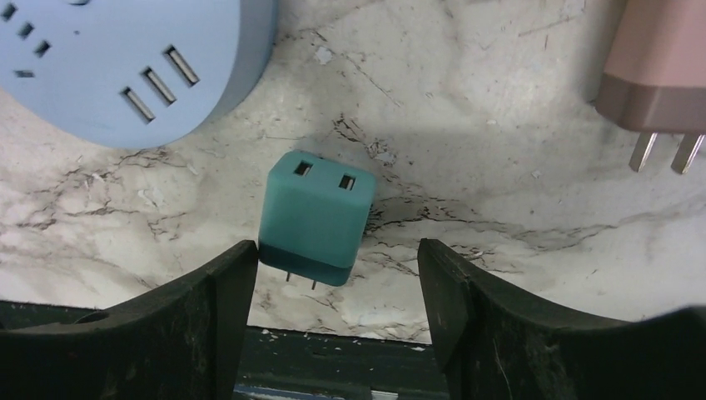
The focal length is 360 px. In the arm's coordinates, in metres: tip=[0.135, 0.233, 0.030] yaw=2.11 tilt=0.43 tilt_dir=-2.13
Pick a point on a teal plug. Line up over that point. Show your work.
Teal plug: at (320, 192)
Spot straight below the gripper: (339, 246)
Gap right in the image ~ -0.006 m
Gap up in the image ~ 0.028 m
Image right, in the arm's axes = (cos(yaw), sin(yaw)) = (cos(2.11), sin(2.11)) = (-0.513, 0.858)
Image up, in the arm's axes = (-sin(yaw), cos(yaw)) = (-0.858, -0.513)
Move = gap right * image right + gap up * image up = -0.006 * (-0.513, 0.858) + 0.028 * (-0.858, -0.513) = (-0.021, -0.020) m
New position = tip + move = (0.135, 0.233) + (-0.021, -0.020) = (0.114, 0.213) m
Distance to move = sqrt((-0.021)**2 + (-0.020)**2) = 0.029 m
Lined up to begin with (within 0.02 m)? 0.029 >= 0.02, so no
